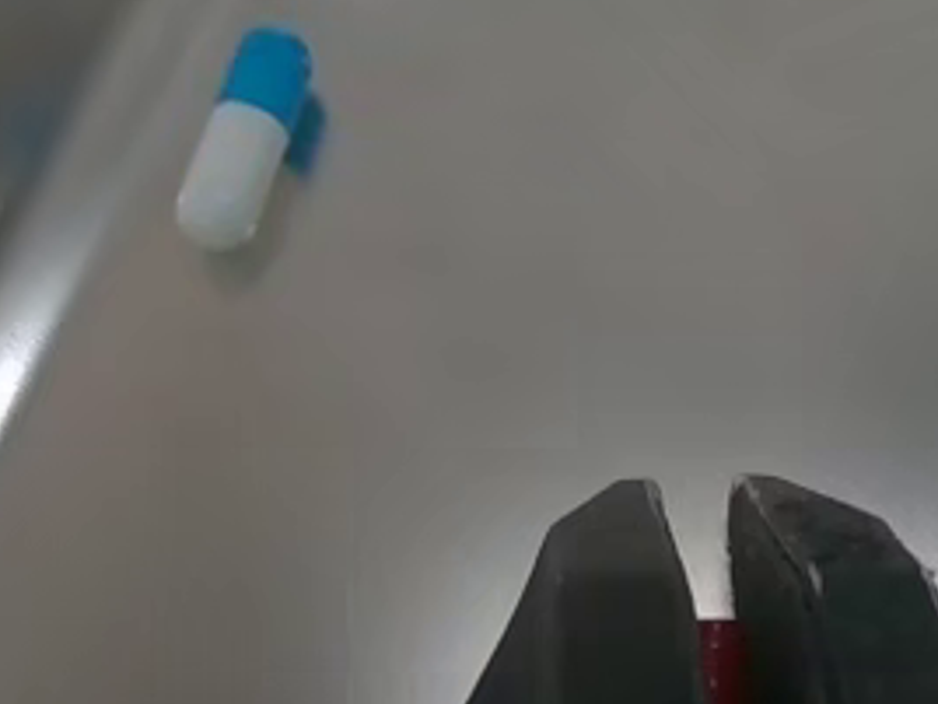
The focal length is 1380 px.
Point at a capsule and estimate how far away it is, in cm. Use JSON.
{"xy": [271, 75], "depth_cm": 12.6}
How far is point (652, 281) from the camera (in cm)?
12.1
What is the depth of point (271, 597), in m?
0.11
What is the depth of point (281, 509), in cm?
11.2
